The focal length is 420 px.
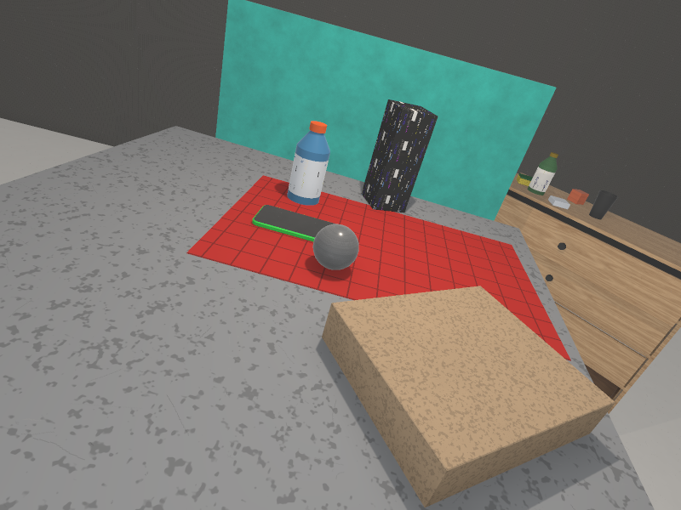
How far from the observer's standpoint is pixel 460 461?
1.049 feet

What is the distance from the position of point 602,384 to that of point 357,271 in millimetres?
1598

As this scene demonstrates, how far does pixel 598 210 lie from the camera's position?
1599 millimetres

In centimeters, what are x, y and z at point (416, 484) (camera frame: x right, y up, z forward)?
(6.2, -18.9, 34.3)

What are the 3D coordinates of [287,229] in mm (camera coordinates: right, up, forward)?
(-86, 42, 673)

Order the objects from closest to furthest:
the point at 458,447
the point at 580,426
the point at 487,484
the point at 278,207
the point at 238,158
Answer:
the point at 458,447
the point at 487,484
the point at 580,426
the point at 278,207
the point at 238,158

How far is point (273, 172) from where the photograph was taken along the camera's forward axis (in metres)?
0.897

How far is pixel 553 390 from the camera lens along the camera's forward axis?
0.419 m

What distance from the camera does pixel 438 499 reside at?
33.9 centimetres

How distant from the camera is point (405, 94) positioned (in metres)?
1.124

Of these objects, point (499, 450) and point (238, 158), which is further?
point (238, 158)

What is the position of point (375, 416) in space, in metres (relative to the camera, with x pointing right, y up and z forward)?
(0.033, -0.152, 0.391)

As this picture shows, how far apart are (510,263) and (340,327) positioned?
475 mm

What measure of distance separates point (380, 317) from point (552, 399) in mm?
185

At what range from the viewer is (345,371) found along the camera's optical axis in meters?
0.437

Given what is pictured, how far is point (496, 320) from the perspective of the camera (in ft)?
1.662

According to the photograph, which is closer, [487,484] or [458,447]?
[458,447]

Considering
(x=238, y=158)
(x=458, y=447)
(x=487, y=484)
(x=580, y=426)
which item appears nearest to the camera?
(x=458, y=447)

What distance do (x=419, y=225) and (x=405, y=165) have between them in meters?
0.123

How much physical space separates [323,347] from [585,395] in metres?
0.274

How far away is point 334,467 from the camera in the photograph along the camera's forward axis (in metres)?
0.348

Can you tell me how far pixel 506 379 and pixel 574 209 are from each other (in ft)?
4.861
